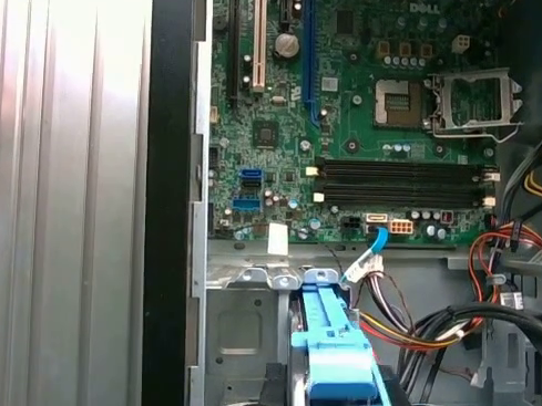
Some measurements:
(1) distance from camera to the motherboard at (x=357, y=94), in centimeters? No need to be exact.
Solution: 37 centimeters
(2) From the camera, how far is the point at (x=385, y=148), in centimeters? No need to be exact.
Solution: 36 centimeters
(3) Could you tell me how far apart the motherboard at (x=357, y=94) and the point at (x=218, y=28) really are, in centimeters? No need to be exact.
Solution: 13 centimeters
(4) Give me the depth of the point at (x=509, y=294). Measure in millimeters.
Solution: 327 millimeters
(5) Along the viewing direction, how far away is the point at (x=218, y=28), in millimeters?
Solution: 363 millimeters
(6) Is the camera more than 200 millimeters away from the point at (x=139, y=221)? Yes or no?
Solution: Yes
